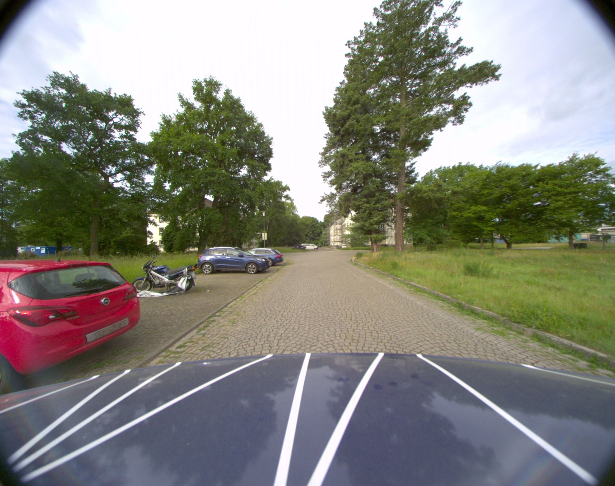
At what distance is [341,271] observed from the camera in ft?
44.3

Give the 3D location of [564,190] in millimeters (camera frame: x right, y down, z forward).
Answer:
(26090, -5628, 22035)

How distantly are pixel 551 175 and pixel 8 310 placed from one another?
119 feet

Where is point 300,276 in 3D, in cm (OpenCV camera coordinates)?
(-42, 166, 1176)

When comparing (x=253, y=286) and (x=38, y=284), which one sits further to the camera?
(x=253, y=286)

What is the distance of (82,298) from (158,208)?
22518 mm

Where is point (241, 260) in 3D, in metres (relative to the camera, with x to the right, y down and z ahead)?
(-3.87, 0.90, 12.49)

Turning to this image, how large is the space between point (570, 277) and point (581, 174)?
23.7 meters

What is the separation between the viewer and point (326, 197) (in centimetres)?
2888

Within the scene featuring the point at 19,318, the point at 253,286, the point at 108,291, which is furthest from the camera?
the point at 253,286

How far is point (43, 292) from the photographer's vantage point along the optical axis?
2.64m

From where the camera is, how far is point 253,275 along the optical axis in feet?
41.1

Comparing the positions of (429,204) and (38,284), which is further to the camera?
(429,204)

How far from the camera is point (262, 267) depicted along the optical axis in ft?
40.9

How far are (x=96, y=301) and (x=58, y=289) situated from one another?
17.0 inches

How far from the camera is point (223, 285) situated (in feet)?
32.0

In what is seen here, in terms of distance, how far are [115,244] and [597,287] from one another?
40.6m

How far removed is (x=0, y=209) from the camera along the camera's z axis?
30573mm

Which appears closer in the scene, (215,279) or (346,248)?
(215,279)

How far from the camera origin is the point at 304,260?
22884mm

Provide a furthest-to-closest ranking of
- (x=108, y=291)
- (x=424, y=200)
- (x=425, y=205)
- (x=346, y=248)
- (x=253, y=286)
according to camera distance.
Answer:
(x=346, y=248), (x=425, y=205), (x=424, y=200), (x=253, y=286), (x=108, y=291)

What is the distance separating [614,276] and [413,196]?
13837mm

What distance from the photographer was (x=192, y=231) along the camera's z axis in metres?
28.6
